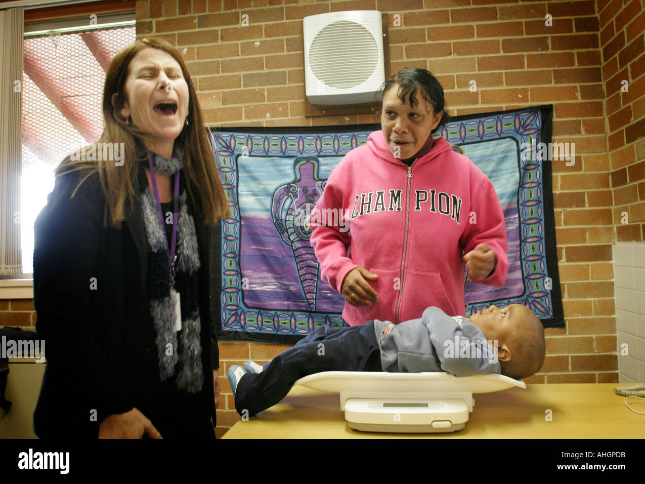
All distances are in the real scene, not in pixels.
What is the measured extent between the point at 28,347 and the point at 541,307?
76.3 inches

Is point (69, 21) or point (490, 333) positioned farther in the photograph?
point (69, 21)

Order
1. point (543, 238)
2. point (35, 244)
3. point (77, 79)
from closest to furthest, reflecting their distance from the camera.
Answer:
point (35, 244)
point (77, 79)
point (543, 238)

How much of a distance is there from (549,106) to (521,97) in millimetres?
122

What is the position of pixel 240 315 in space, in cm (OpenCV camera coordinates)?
(-37, 33, 182)

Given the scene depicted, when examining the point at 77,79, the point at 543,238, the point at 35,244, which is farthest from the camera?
the point at 543,238

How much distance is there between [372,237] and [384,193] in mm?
154

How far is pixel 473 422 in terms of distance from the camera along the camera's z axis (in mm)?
1011

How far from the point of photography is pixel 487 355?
99 cm

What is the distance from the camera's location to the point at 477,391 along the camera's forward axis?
1009 mm

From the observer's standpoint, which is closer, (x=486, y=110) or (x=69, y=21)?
(x=69, y=21)

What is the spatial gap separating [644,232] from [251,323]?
167cm

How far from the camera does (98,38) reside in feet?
4.90

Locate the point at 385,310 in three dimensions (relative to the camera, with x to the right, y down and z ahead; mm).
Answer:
(208, 227, 1328)

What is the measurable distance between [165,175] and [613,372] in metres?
1.96

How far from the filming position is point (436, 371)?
1.02m

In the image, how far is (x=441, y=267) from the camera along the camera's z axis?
1.32 m

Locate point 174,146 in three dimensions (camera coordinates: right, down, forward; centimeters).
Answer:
(-44, -28, 118)

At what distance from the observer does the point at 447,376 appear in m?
1.00

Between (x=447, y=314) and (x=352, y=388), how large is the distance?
38 centimetres

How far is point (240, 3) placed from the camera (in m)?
1.81

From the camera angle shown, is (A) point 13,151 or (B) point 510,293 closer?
(A) point 13,151

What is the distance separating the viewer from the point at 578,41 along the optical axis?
1.74 m
